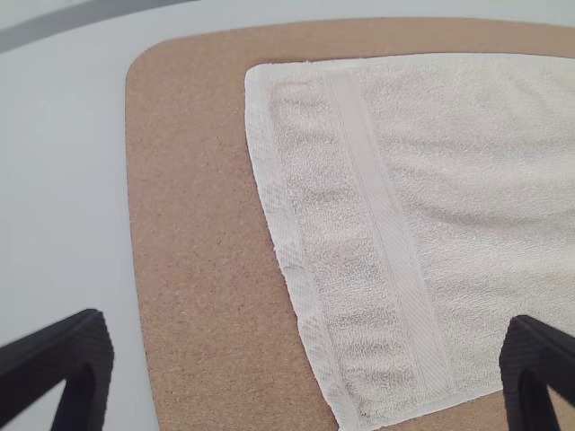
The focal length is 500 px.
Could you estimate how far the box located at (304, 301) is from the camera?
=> I'd need a view that shows the box, and this one doesn't.
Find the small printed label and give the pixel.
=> This photo doesn't show any small printed label.
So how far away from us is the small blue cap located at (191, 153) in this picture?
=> The camera can't see the small blue cap from here.
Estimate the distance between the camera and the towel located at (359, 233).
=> ~12.7 inches
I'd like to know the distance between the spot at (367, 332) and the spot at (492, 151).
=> ~6.7 inches
